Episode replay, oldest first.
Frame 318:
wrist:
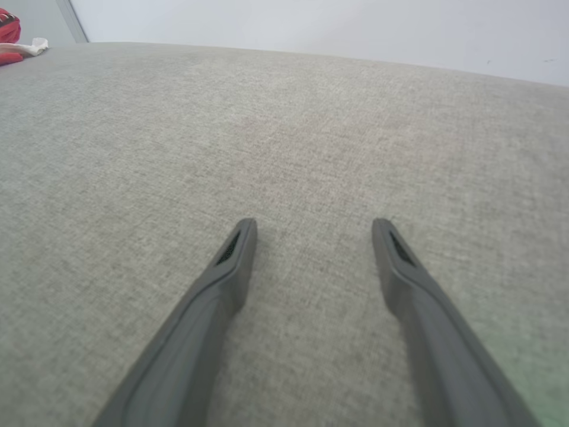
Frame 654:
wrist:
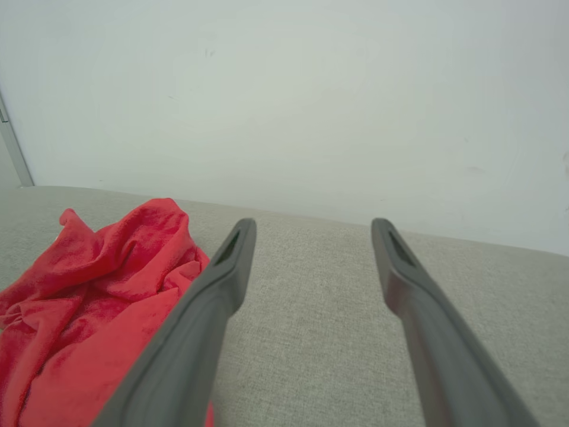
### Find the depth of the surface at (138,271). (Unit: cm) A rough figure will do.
29cm.

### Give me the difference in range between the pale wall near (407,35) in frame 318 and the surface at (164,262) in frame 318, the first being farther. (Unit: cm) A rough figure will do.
30cm.

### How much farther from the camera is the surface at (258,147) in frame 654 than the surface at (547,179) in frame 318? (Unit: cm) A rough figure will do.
52cm.

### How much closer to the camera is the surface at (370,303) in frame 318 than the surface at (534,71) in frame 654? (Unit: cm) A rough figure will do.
35cm.

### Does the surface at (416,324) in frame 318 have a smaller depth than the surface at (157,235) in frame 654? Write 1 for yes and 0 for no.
1

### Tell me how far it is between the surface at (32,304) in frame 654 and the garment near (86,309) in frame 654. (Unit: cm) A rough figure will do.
4cm.

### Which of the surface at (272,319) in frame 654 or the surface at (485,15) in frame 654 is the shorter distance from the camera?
The surface at (272,319) in frame 654.

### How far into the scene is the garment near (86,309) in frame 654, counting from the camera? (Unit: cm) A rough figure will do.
27cm.

